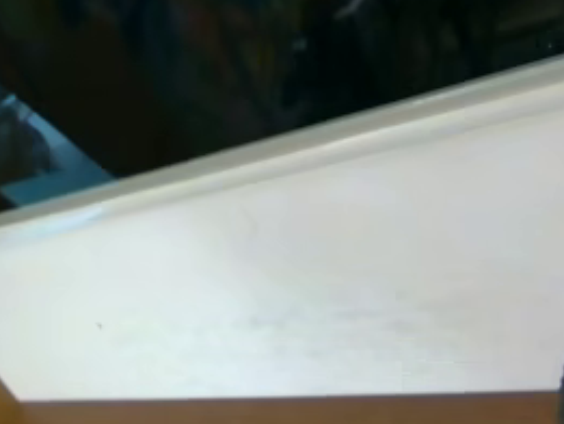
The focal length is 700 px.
Tell me how far into the scene pixel [370, 316] sits, measured from the camera. Use m. Use a full sentence.
Answer: Pixel [370, 316] is at a depth of 0.890 meters.
Estimate the true distance between pixel [37, 133] and pixel [169, 128]. Use m. Use a full sentence.
Answer: The estimated distance from pixel [169, 128] to pixel [37, 133] is 0.213 meters.
I need to know if pixel [359, 368] is closer than 0.63 meters to the camera. Reply YES or NO.
Answer: NO
